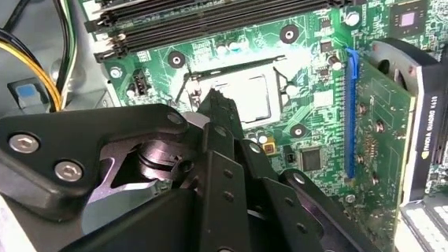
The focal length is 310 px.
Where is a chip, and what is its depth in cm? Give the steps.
Position in the image: (310, 156)
Opposite edges: (301, 160), (320, 158)
Span in the image = √((320 - 301)² + (160 - 158)²) = 19 px
Real span ≈ 1.5 cm
Depth = focal length × real span / span in the image = 310 × 1.5 / 19 = 24.5 cm
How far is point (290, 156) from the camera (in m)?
0.246
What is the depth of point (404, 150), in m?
0.158
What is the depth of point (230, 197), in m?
0.085
